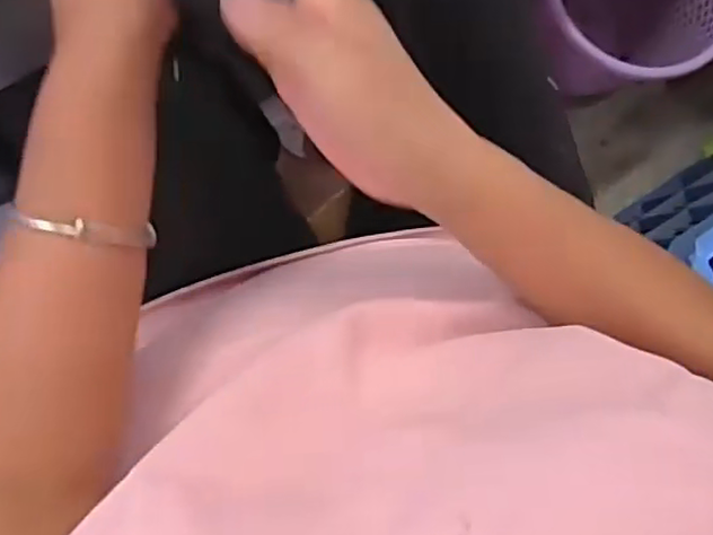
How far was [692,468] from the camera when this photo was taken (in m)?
0.230

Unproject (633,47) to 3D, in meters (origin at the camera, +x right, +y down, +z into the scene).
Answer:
(0.450, -0.358, 1.134)

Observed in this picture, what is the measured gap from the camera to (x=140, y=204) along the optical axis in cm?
34.6

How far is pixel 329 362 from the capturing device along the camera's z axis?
0.328 m

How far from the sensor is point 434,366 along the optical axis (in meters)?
0.323

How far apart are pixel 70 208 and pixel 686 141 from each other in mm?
1112

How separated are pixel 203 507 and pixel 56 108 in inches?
6.93

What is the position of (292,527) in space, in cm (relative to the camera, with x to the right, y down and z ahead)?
(-2.0, 8.2, 24.5)

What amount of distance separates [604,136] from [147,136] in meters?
0.988

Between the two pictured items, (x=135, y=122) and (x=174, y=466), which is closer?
(x=174, y=466)

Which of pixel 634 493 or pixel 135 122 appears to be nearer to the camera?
pixel 634 493

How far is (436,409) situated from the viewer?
0.957 ft

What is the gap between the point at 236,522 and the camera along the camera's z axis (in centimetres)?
24.7

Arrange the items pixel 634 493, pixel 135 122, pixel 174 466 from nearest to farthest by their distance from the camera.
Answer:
pixel 634 493
pixel 174 466
pixel 135 122

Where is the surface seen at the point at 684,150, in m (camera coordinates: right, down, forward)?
(0.550, -0.199, 1.185)

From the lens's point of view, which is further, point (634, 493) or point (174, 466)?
point (174, 466)

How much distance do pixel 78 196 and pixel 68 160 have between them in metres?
0.016

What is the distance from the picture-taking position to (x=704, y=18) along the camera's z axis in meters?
0.984

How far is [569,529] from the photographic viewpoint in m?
0.226

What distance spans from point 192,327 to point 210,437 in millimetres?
147

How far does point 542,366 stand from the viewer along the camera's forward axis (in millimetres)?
308

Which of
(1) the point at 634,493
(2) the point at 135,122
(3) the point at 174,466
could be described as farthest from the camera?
(2) the point at 135,122

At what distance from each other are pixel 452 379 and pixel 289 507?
9.1 cm
